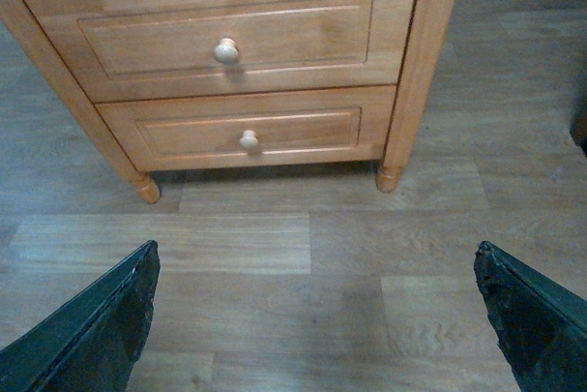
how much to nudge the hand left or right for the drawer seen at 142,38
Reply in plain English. Around 5.9 inches to the left.
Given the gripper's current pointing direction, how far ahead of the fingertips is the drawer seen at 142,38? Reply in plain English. About 13.0 inches, forward only.
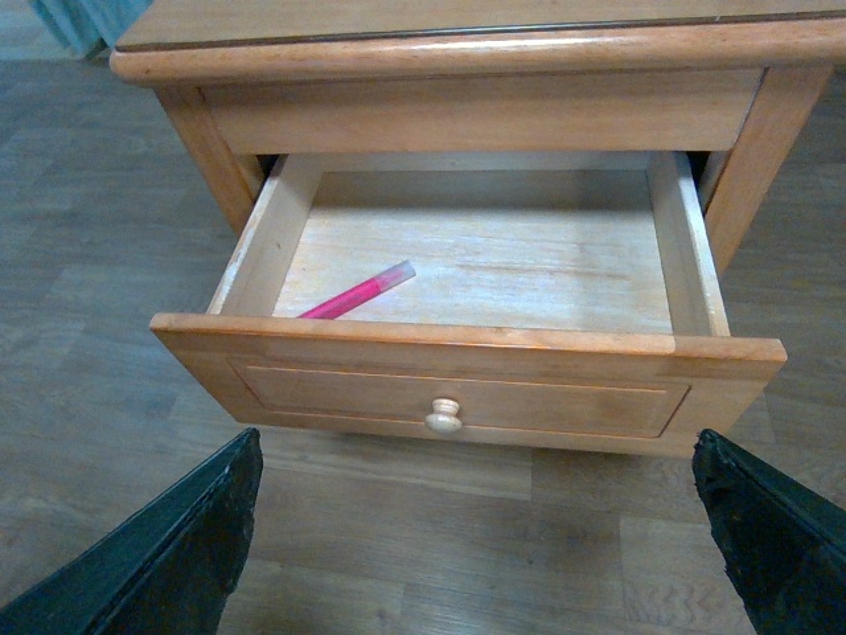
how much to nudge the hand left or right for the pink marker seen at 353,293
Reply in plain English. Around 2.7 inches to the left.
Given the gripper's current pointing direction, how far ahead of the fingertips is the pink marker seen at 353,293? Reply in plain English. About 12.7 inches, forward only.
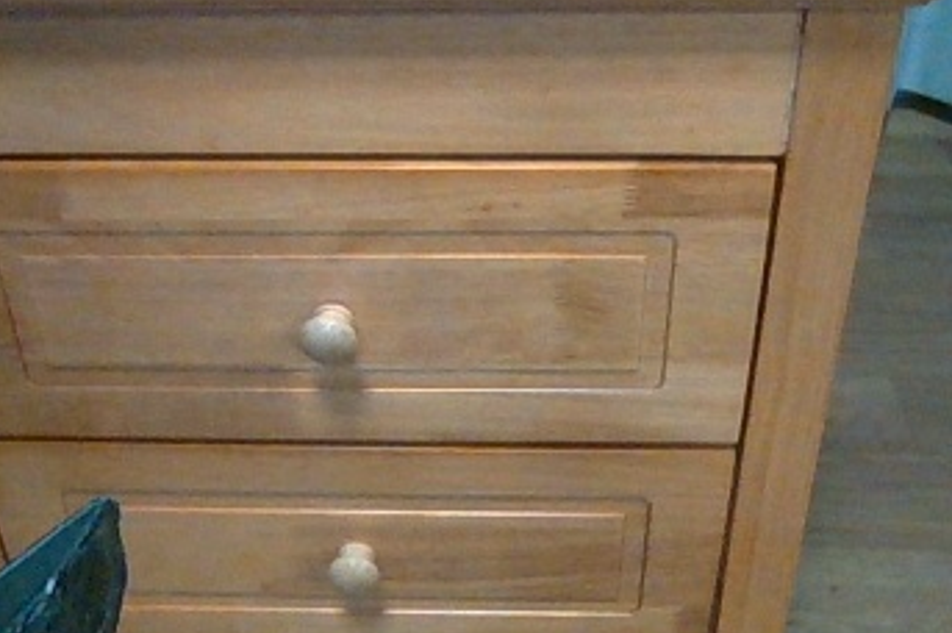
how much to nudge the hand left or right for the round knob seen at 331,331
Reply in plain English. Around 2.6 inches to the left.
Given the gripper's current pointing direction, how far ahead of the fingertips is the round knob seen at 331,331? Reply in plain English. About 12.6 inches, forward only.
